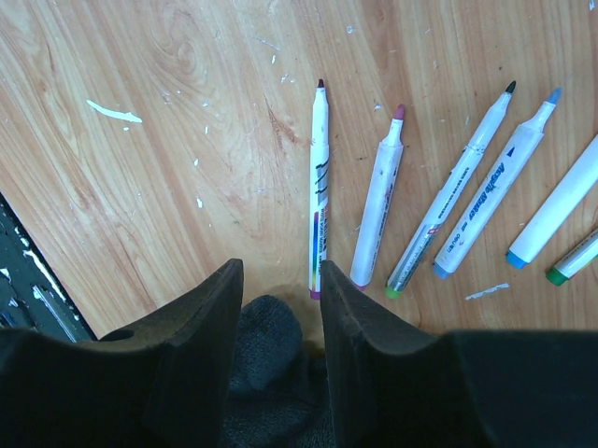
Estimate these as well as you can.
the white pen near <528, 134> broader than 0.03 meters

No

